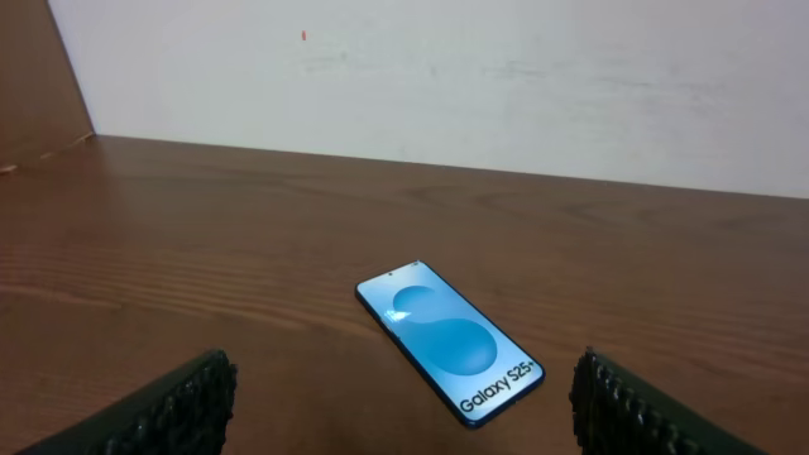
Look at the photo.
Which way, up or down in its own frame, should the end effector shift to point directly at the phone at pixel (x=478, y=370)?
You'd move down.
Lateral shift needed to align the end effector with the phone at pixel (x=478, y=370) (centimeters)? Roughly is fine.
From here, 5 centimeters right.
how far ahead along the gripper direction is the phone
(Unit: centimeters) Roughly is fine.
14 centimeters more.
